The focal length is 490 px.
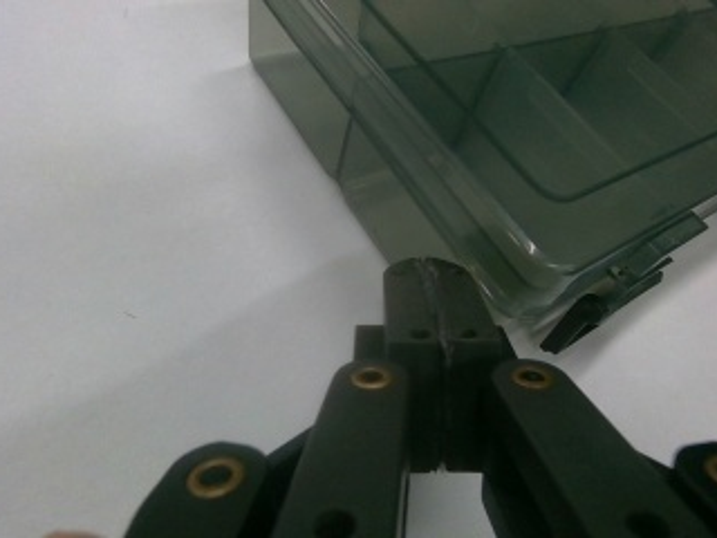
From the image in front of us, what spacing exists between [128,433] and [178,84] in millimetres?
109

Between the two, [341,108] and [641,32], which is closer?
[341,108]

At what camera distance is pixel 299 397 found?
0.112 m

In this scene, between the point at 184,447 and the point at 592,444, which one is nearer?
the point at 592,444

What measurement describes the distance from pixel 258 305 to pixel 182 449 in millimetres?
37

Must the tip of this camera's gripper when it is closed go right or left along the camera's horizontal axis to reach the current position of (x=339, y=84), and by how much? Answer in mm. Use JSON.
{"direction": "left", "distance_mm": 18}

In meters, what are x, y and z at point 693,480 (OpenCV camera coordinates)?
(0.037, 0.023, 0.052)

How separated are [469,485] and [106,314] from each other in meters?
0.092

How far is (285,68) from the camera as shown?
144mm

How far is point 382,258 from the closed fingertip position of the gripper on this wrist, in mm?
28

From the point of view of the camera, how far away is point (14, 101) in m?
0.140

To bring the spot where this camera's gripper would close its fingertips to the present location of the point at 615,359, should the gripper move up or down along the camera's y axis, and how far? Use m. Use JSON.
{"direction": "down", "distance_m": 0.018}

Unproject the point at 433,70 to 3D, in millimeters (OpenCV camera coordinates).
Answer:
(19, -50, 121)

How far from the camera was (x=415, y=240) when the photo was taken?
0.102 metres

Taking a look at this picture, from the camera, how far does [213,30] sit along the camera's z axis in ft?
0.574

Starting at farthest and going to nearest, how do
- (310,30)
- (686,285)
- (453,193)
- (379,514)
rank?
(686,285) > (310,30) > (453,193) > (379,514)

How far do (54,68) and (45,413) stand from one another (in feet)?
0.349

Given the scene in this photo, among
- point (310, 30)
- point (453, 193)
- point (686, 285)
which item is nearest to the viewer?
point (453, 193)

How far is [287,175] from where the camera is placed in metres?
0.146

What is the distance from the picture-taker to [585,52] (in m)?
0.156

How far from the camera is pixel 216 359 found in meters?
0.113

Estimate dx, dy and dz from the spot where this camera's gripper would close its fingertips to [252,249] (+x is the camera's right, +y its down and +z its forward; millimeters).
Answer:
(-42, -13, 17)

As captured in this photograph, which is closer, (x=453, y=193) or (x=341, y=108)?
(x=453, y=193)

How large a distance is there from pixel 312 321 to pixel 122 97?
0.302 feet

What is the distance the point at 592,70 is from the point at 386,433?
0.511 feet

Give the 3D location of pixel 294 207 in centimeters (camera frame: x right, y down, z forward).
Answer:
(-1.8, -1.8, 14.1)

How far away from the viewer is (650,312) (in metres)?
0.147
